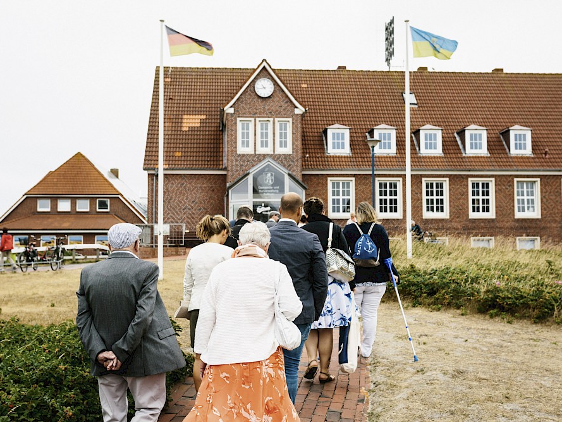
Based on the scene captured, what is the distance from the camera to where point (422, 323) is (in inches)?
393

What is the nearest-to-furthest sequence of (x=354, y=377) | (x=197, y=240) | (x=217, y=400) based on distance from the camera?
(x=217, y=400) < (x=354, y=377) < (x=197, y=240)

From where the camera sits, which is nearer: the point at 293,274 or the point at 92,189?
the point at 293,274

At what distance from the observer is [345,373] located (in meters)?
6.89

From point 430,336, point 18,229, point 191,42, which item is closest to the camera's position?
point 430,336

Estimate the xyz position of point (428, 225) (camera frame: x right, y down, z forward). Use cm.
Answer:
(785, 77, 2979)

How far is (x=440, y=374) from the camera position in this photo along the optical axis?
6.65m

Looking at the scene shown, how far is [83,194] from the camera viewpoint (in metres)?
39.7

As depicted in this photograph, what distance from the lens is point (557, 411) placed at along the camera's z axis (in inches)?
212

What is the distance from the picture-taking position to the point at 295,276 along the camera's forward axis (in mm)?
5015

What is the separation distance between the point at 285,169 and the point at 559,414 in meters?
22.7

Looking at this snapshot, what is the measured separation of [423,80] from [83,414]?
32.3 meters

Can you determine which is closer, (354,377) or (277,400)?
(277,400)

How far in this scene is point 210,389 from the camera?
12.5 feet

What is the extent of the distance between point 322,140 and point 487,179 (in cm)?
911

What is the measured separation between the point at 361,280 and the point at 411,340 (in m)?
1.09

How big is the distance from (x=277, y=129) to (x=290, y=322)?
24.9 m

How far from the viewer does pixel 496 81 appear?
34.0m

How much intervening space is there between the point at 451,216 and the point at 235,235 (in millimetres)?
24509

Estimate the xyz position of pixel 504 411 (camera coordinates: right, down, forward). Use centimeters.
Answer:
(215, 193, 539)

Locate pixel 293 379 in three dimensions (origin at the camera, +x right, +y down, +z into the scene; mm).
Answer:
(109, 1457, 4803)

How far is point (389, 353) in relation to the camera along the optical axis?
7.79 m
